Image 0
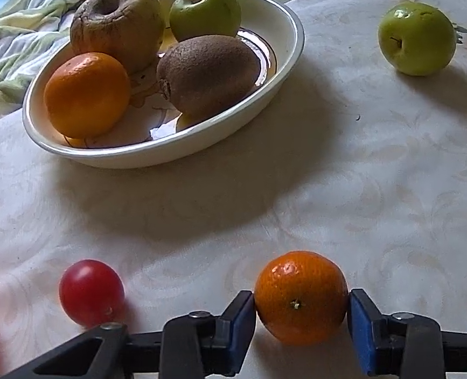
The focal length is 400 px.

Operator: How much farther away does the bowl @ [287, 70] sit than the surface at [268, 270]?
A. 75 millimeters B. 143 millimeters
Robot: A
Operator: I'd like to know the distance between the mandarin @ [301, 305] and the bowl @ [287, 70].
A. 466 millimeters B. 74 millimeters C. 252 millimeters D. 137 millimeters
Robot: D
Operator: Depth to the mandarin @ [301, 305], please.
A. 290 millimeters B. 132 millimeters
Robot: B
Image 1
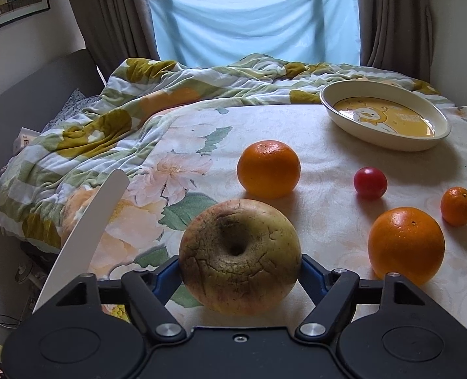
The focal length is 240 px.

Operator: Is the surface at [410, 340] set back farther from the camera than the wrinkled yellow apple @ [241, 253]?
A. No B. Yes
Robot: A
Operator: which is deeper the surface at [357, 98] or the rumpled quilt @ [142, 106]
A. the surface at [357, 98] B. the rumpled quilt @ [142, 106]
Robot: B
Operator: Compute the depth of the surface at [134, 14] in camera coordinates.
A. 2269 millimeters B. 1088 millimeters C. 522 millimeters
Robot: B
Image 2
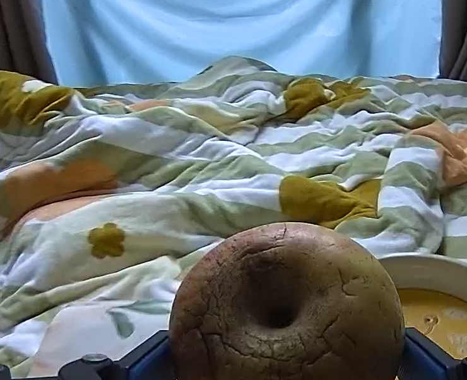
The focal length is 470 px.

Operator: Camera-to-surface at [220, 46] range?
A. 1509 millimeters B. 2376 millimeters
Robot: A
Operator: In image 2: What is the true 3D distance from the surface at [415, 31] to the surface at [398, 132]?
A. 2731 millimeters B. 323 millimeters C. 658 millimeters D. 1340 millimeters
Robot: C
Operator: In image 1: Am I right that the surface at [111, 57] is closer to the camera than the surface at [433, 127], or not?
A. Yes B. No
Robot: B
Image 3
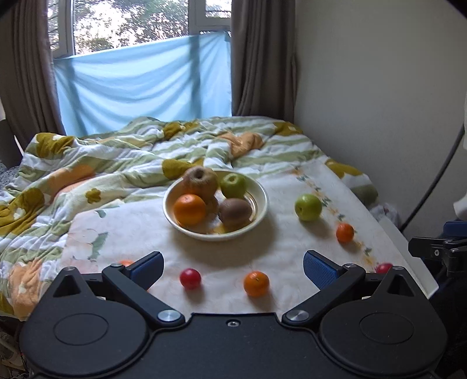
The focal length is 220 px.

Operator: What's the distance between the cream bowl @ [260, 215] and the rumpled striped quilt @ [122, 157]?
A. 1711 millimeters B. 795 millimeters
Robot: B
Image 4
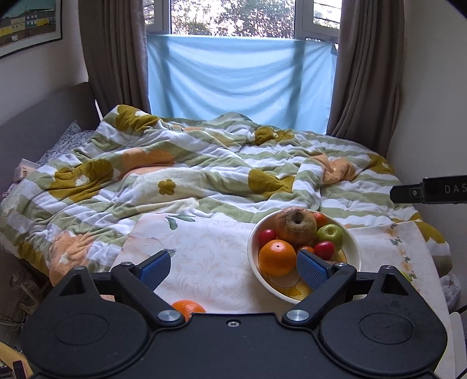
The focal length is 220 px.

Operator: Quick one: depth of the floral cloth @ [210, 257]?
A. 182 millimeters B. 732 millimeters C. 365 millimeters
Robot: C
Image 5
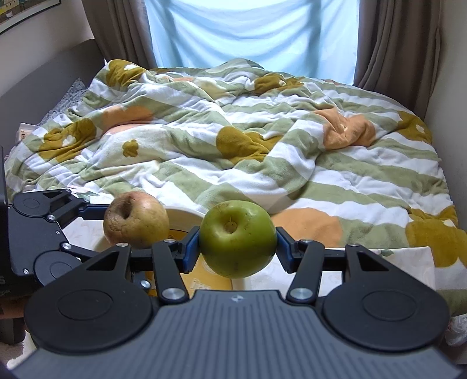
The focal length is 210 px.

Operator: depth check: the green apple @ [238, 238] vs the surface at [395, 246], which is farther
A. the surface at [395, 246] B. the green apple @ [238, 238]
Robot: A
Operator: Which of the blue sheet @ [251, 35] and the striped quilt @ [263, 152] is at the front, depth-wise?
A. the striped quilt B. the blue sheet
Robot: A
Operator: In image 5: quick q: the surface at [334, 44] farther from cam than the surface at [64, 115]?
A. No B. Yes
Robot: B
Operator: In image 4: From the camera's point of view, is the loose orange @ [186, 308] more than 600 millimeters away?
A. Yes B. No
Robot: B
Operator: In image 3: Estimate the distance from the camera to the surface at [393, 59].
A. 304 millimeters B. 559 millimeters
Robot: B
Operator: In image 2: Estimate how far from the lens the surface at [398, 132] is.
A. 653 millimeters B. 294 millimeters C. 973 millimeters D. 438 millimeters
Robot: C
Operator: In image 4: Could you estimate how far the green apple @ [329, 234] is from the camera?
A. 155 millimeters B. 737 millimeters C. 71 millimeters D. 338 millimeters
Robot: D
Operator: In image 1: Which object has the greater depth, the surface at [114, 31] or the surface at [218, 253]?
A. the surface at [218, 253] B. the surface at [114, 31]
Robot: B
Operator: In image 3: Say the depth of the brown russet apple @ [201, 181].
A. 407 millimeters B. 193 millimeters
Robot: A
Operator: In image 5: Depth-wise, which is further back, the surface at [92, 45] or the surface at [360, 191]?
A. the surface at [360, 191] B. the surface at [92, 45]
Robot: B
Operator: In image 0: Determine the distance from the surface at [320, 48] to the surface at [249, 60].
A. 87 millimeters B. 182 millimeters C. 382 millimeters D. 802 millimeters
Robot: A
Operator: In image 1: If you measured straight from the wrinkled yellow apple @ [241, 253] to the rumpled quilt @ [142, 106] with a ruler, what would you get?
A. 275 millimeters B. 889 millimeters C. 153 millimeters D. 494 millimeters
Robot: B
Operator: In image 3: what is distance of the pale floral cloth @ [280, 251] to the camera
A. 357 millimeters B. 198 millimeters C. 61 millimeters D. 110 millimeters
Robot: A
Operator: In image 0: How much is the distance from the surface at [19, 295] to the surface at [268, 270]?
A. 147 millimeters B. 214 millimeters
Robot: A
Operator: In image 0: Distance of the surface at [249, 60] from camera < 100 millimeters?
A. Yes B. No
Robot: B
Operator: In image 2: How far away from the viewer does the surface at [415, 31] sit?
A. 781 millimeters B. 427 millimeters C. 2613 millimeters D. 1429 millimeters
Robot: D
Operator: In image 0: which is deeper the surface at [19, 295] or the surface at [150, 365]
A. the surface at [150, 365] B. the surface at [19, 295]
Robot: B
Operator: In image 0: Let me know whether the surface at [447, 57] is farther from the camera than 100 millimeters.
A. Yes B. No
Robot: A
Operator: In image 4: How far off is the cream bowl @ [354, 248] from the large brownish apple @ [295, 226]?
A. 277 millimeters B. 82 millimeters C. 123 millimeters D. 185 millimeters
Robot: C
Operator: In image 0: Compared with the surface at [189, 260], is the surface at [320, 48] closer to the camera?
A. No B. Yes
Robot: A
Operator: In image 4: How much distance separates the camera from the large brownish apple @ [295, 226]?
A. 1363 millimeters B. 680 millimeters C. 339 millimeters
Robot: C
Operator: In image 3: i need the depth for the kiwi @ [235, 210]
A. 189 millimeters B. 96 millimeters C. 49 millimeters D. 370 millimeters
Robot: D
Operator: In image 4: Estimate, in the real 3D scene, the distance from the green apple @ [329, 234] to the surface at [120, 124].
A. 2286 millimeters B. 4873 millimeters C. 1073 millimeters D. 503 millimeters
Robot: C
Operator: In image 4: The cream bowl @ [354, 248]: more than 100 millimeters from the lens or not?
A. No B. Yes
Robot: B
